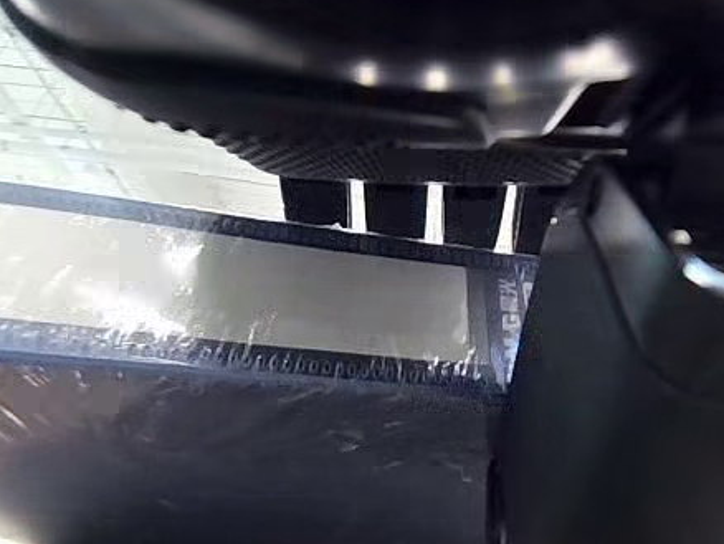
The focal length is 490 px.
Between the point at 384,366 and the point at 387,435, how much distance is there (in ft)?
0.04

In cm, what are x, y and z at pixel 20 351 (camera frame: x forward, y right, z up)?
(7.7, -4.8, -1.2)

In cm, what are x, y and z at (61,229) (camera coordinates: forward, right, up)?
(9.1, -4.9, 0.7)

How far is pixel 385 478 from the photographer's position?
0.296 feet

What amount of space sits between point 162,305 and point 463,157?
51 millimetres

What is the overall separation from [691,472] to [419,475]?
0.05m

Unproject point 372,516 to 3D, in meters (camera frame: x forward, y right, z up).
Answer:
(0.101, 0.002, -0.051)

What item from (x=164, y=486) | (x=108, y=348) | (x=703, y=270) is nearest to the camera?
(x=703, y=270)

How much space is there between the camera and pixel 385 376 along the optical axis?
74 millimetres

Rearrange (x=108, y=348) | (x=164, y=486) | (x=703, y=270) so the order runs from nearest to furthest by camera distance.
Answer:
(x=703, y=270)
(x=108, y=348)
(x=164, y=486)

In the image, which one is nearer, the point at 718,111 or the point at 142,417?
the point at 718,111

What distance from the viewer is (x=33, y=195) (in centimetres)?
9.6

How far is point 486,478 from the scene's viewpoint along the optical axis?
0.08 m

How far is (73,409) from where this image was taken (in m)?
0.09

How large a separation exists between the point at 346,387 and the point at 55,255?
0.171 feet

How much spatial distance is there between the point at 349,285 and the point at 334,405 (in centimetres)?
2.1

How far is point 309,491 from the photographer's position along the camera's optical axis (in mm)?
98

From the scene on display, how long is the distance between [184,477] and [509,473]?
0.214ft

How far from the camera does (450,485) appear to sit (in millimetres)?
88

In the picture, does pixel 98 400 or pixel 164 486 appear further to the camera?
pixel 164 486

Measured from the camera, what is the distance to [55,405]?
0.09 metres

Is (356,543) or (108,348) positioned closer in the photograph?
(108,348)

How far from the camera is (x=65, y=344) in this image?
0.08 meters
